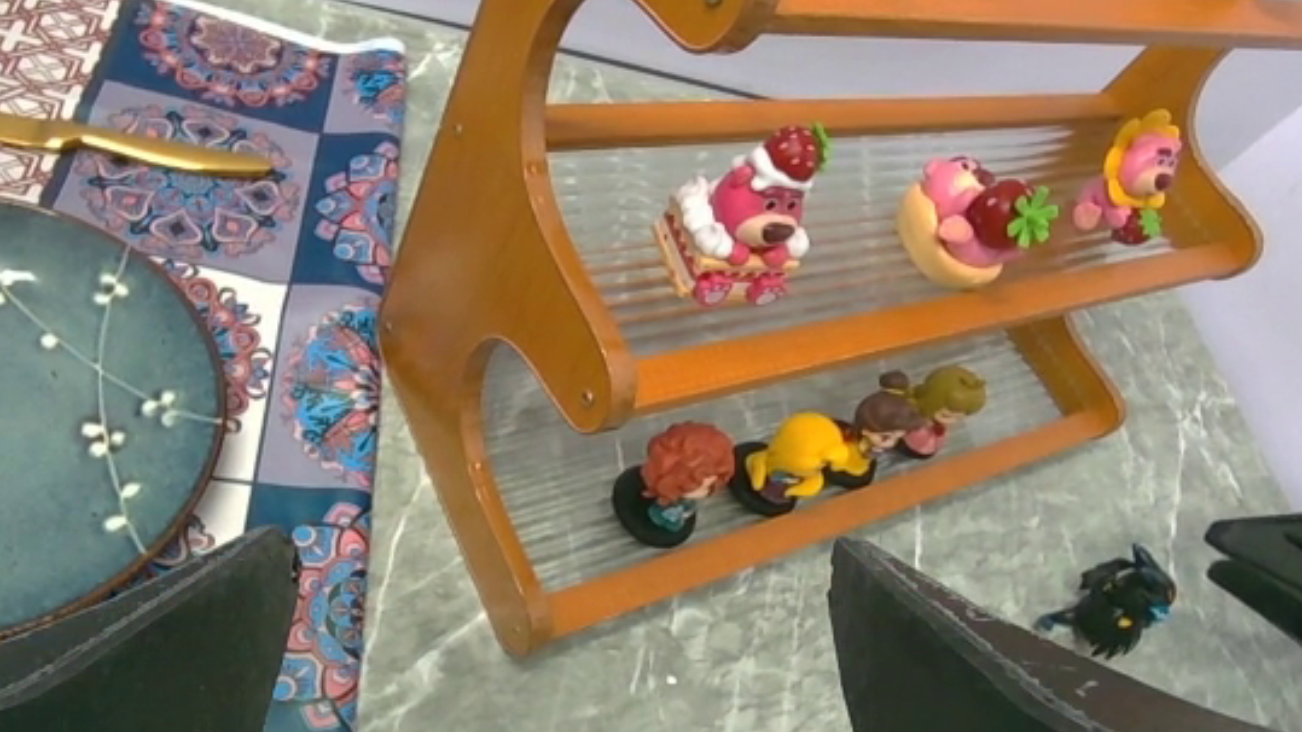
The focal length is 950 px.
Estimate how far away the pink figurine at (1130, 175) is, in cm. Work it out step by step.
Real size ≈ 6.6 cm
Endpoints: (1113, 236), (1150, 111)
Size in the image = √((1150 − 1113)² + (236 − 111)²) = 130 px
Distance = focal length × real size ÷ size in the image = 950 × 6.6 ÷ 130 = 48.2 cm
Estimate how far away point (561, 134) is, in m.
0.39
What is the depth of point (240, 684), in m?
0.13
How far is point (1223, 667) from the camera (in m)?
0.63
